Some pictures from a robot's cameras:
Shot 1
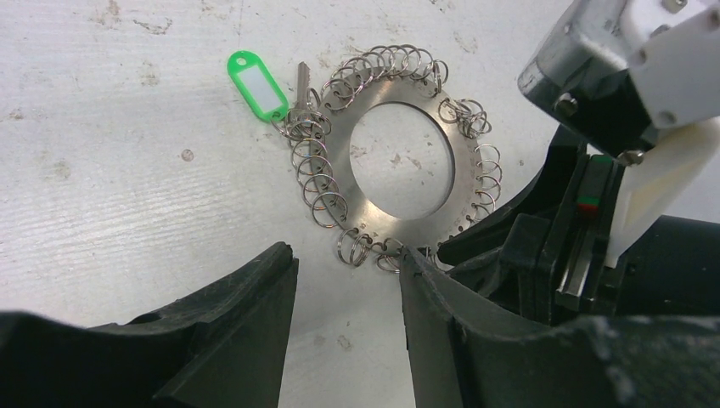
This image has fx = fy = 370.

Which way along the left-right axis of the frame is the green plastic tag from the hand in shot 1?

left

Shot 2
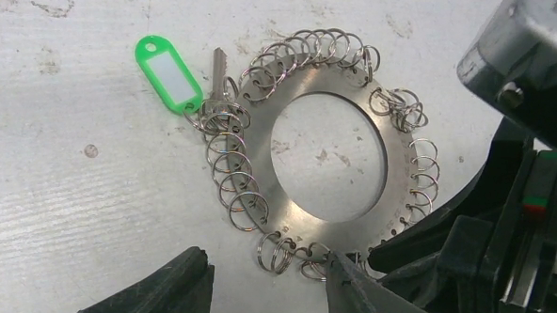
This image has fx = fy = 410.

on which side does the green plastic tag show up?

left

